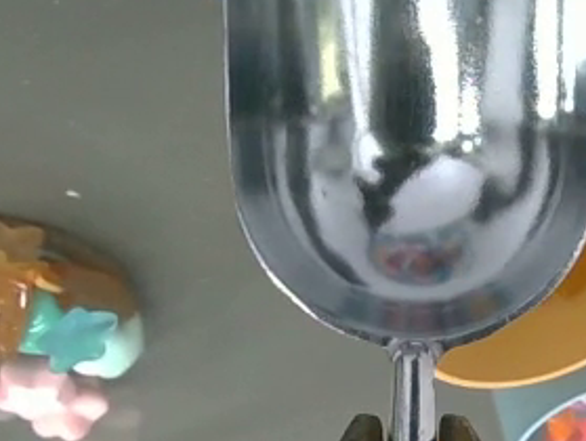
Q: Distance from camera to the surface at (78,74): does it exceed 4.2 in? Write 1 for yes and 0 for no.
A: 1
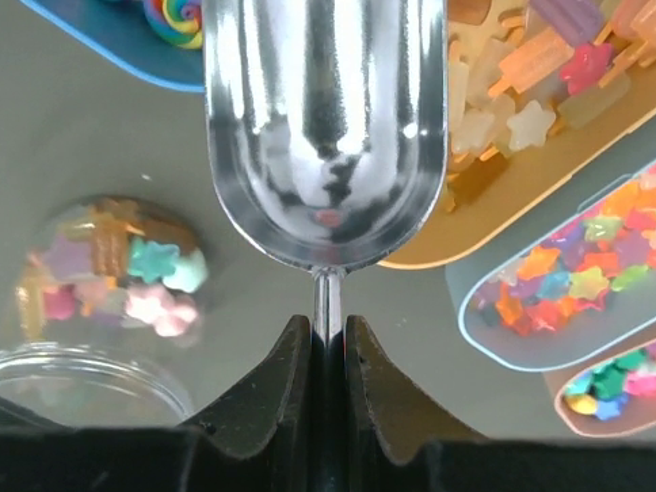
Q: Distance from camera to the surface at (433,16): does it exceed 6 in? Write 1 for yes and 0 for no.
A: 0
